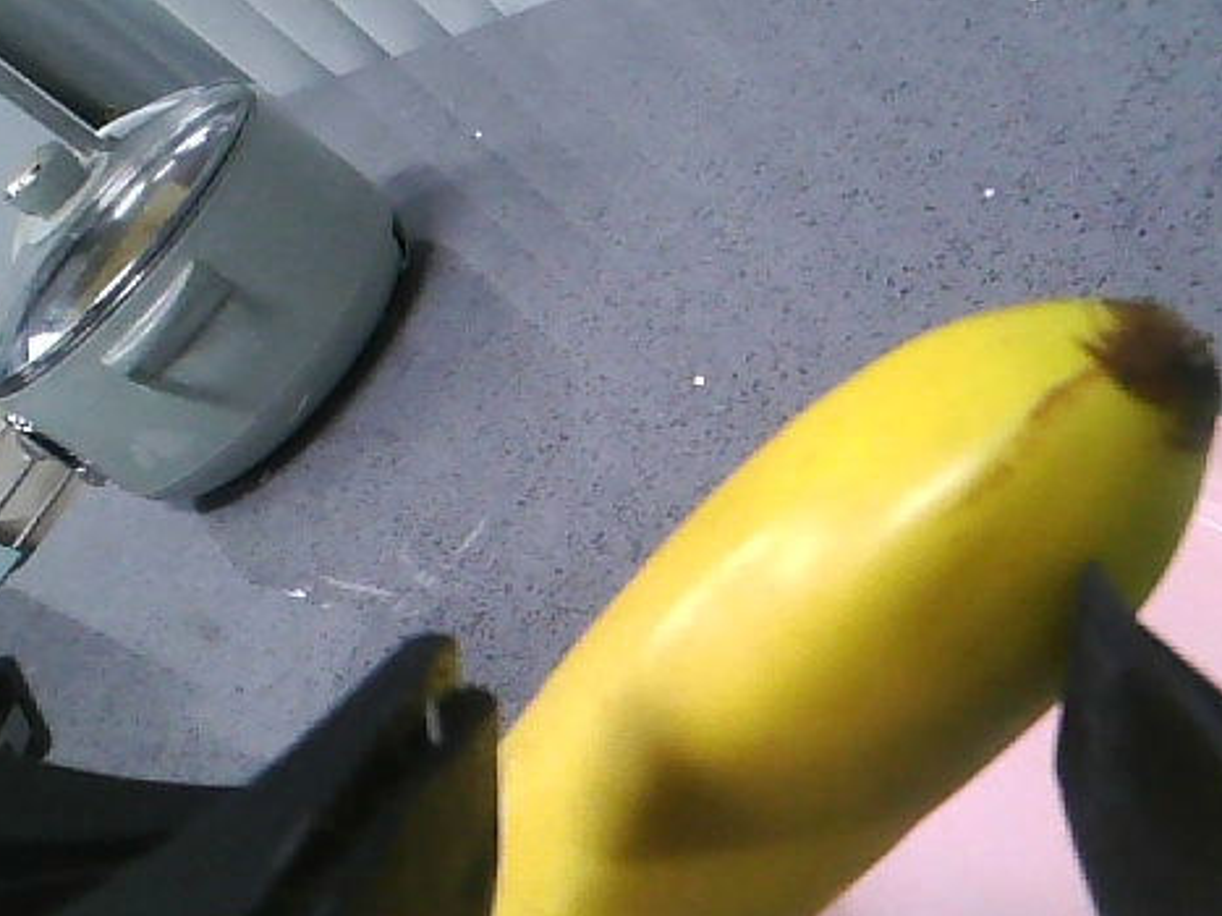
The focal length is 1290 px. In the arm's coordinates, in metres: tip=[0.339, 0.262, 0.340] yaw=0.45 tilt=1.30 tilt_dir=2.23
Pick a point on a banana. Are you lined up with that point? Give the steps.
Banana: at (833, 645)
Spot straight below the gripper: (806, 740)
Gap right in the picture ≈ 0.007 m
Gap up in the picture ≈ 0.005 m
Picture right, in the arm's axes = (cos(yaw), sin(yaw)) = (cos(0.45), sin(0.45)) = (0.900, 0.435)
Picture up, in the arm's axes = (-sin(yaw), cos(yaw)) = (-0.435, 0.900)
Move = gap right × picture right + gap up × picture up = 0.007 × (0.900, 0.435) + 0.005 × (-0.435, 0.900) = (0.004, 0.008) m
Target = tip + move = (0.339, 0.262) + (0.004, 0.008) = (0.343, 0.270) m
Length of the move = √(0.004² + 0.008²) = 0.009 m
Lined up (within 0.02 m)? 0.009 < 0.02, so yes
